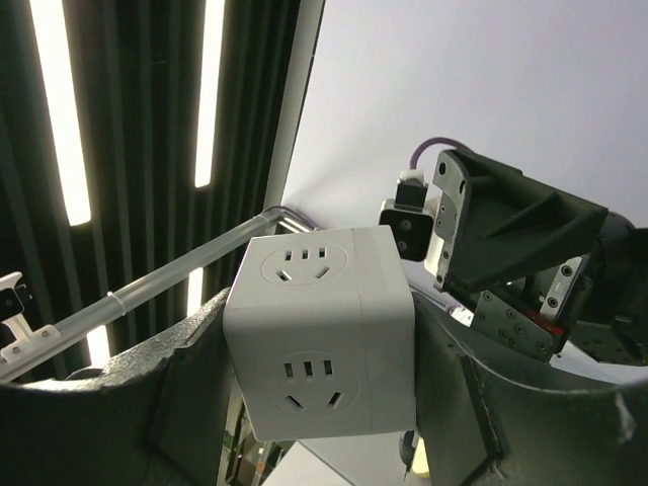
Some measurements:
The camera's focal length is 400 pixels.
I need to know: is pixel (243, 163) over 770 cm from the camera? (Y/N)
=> N
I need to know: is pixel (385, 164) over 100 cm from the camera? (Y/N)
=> N
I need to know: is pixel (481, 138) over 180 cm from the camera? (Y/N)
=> N
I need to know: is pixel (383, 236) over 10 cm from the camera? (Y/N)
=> Y
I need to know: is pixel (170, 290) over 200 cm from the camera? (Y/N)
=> Y
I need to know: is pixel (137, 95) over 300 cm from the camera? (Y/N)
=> N
